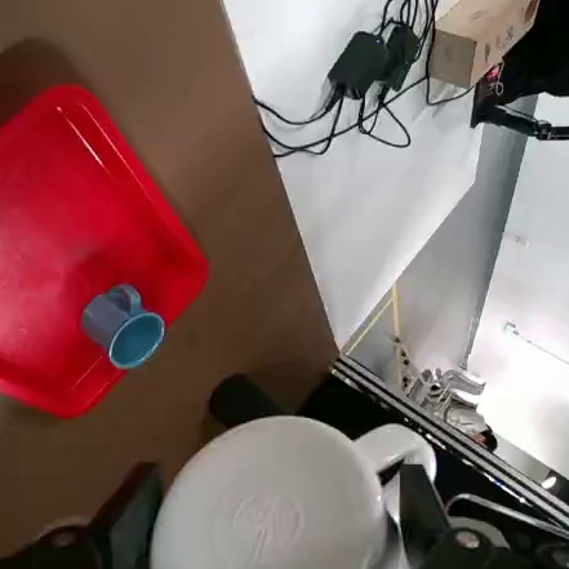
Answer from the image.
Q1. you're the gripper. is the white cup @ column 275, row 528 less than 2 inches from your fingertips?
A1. yes

